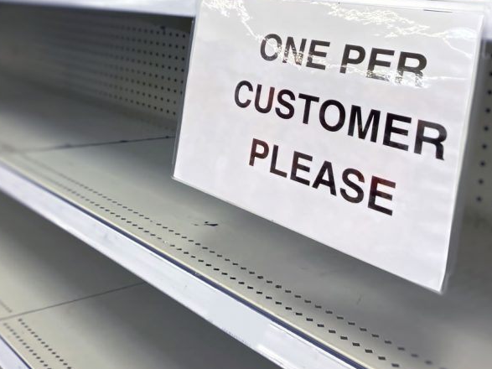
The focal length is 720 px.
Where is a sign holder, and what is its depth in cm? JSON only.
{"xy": [336, 118], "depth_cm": 62.9}
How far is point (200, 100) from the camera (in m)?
0.733
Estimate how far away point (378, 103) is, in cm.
60.3
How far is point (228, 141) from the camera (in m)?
0.708
